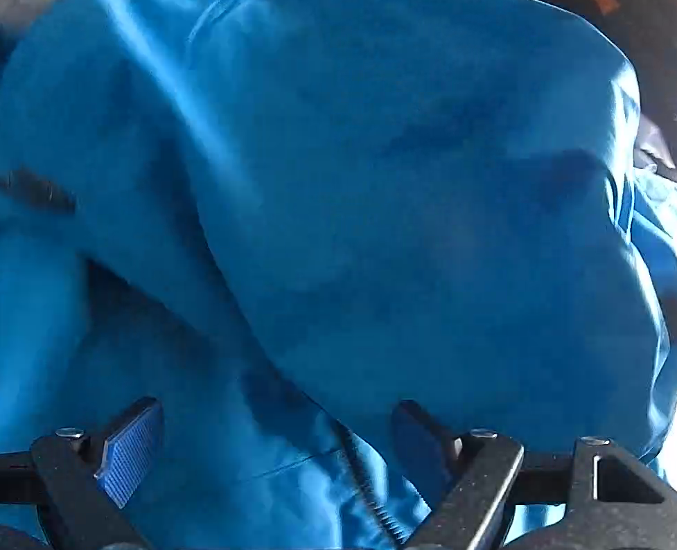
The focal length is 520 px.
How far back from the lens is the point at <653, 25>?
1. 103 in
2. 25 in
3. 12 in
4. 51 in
2

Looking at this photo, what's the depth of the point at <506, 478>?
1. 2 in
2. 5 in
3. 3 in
3

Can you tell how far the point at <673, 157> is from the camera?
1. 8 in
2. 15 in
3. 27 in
3

